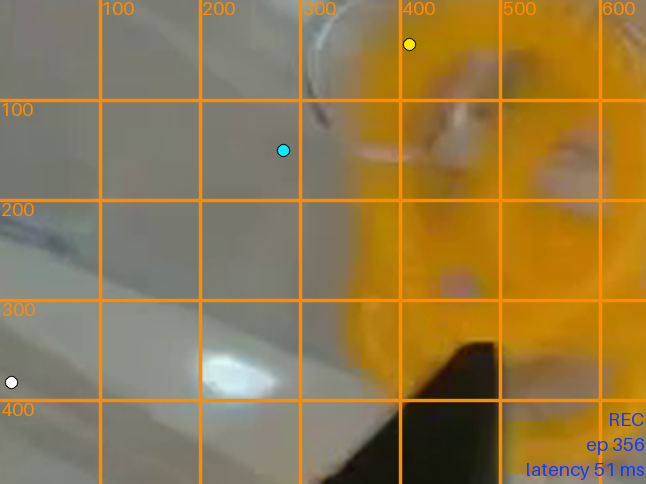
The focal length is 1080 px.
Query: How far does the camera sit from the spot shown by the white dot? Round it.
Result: 0.21 m
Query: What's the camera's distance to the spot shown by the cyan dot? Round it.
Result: 0.18 m
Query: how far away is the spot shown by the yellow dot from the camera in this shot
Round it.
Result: 0.16 m
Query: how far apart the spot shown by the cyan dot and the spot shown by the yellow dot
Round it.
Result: 0.03 m
